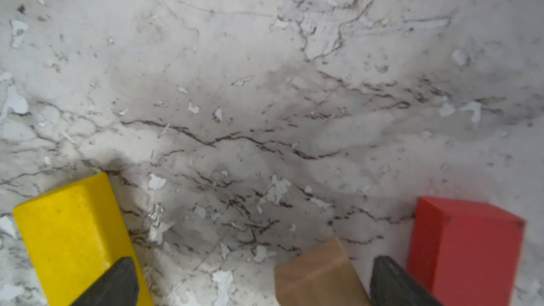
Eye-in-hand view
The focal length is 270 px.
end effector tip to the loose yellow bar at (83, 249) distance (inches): 2.3
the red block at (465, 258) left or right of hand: right
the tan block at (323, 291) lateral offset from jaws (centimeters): right: 2.7
